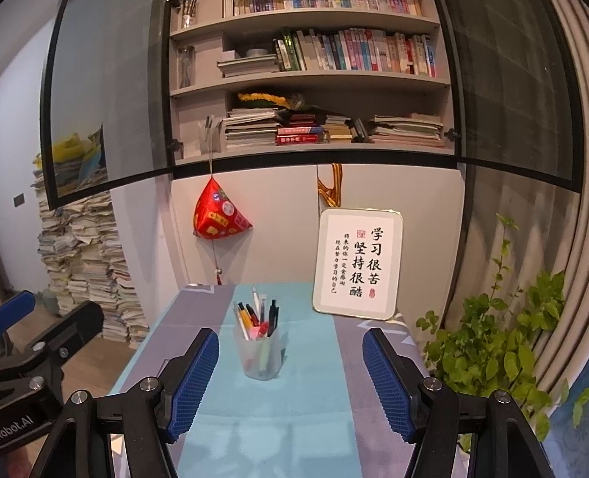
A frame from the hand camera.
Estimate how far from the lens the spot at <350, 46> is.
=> approximately 78.5 cm
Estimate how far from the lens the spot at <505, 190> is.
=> approximately 61.9 cm
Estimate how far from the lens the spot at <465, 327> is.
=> approximately 54.9 cm
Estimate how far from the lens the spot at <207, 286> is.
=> approximately 72.7 cm
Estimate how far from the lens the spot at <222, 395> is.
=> approximately 36.3 cm
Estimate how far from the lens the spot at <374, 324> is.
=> approximately 52.4 cm
